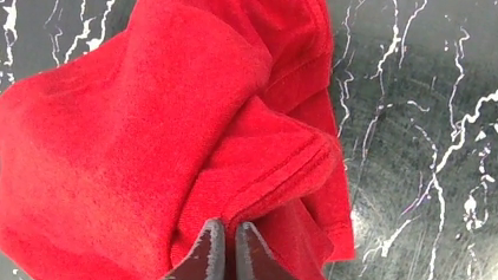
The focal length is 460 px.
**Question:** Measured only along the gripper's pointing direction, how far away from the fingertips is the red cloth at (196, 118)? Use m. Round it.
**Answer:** About 0.04 meters.

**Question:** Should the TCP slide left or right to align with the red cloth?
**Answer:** Left.

